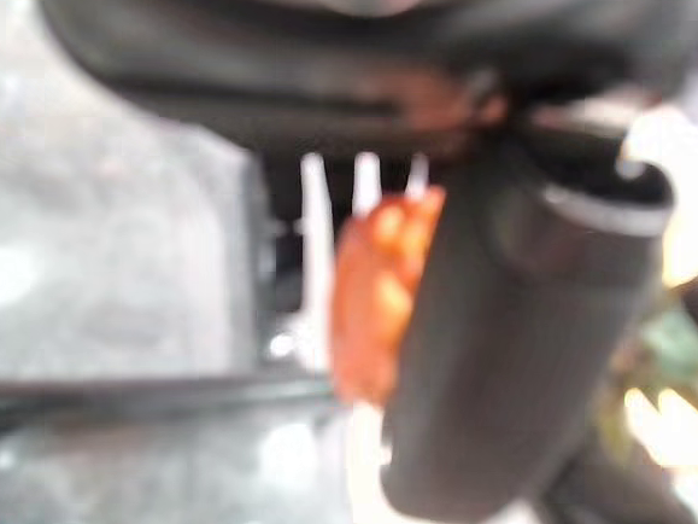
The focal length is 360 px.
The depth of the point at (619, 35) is 4 centimetres.
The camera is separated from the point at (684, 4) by 4 centimetres.
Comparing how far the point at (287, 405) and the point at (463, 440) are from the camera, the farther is the point at (287, 405).
